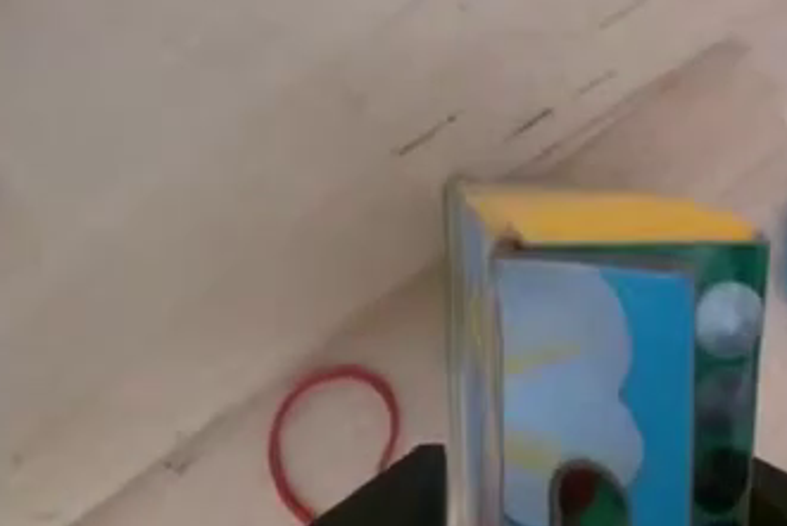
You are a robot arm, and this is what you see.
[INFO] gripper-frame up/down to the box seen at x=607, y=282: up: 3.7 cm
